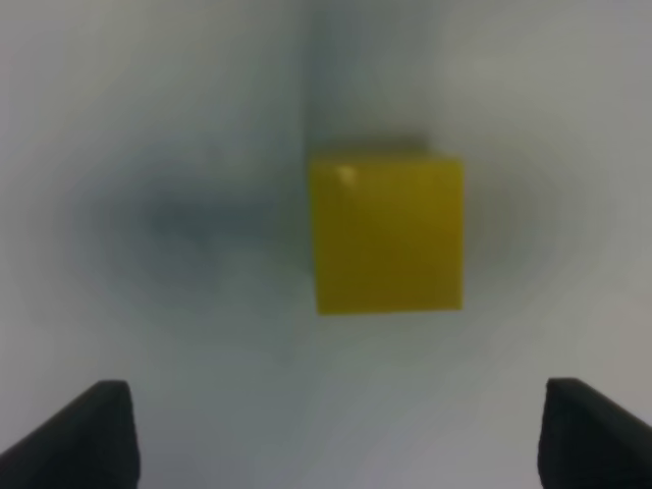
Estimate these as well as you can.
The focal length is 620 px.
**Question:** For the next grasp on the yellow block, shift left or shift right? Answer in a sentence.
**Answer:** From the hand's current position, the yellow block is to the right.

**Question:** How far forward along the gripper's axis does the yellow block sit relative to the gripper's fingertips, in millimetres? Answer in a sentence.
**Answer:** The approach-axis offset between the TCP and the yellow block is 57 mm.

